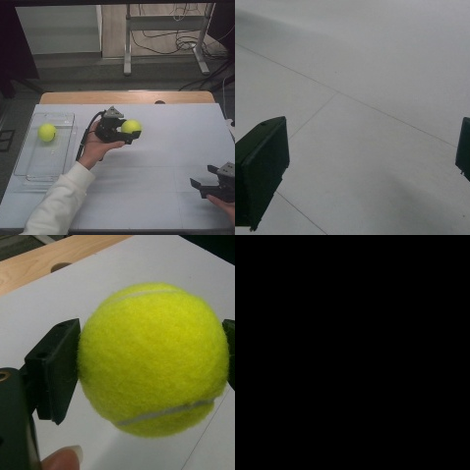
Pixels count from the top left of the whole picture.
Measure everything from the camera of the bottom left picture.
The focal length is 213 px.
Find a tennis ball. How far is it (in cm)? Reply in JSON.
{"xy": [153, 357], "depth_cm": 8.0}
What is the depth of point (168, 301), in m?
0.086
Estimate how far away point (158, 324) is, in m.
0.081
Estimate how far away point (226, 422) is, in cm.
22.6
